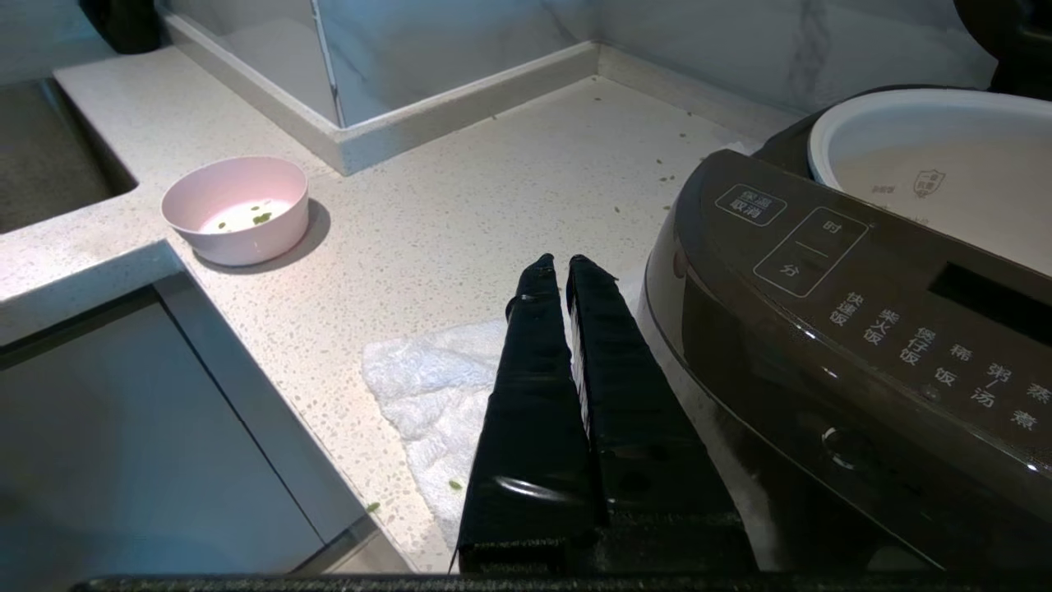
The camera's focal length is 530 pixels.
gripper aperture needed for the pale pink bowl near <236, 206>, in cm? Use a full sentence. The real-world width of the pale pink bowl near <236, 206> is close to 11.5 centimeters.
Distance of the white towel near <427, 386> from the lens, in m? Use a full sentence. The camera is separated from the white towel near <427, 386> by 0.351 meters.
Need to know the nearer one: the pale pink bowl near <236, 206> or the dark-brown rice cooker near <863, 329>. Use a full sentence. Of the pale pink bowl near <236, 206> and the dark-brown rice cooker near <863, 329>, the one in front from the camera's view is the dark-brown rice cooker.
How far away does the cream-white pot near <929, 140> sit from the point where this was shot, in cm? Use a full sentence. The z-distance from the camera to the cream-white pot near <929, 140> is 34.2 centimeters.
